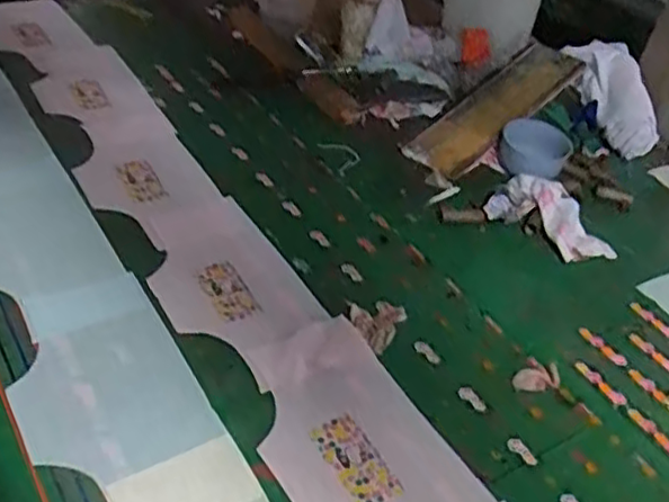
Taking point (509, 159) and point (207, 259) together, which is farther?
point (509, 159)

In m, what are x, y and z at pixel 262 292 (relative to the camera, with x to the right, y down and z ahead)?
(-0.086, 0.050, 0.861)

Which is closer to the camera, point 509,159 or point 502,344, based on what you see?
point 502,344

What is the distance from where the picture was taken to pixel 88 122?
44.58 inches

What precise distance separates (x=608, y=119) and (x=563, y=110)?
0.250 ft

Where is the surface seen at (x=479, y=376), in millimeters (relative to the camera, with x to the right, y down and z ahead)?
(162, 141, 799)

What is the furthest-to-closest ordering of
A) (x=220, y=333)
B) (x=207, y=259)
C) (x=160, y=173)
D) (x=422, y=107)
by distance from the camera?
(x=422, y=107), (x=160, y=173), (x=207, y=259), (x=220, y=333)

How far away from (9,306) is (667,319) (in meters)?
0.779

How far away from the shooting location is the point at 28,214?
107.0cm

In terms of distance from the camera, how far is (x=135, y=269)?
0.867 m

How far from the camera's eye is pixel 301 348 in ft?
2.581

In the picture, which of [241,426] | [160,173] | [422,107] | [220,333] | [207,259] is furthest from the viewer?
[422,107]

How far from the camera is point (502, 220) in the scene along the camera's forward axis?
101.4cm

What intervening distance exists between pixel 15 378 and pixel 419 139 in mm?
697

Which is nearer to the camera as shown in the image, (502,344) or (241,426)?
(241,426)

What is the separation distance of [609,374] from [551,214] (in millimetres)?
274

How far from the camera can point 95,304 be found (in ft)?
2.664

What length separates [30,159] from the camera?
104.5 centimetres

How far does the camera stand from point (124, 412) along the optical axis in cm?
71.3

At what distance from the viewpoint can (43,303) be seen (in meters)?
0.814

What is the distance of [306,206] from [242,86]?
406mm

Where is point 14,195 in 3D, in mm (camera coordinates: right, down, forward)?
(-474, -82, 1054)

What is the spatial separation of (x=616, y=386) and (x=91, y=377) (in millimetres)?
578
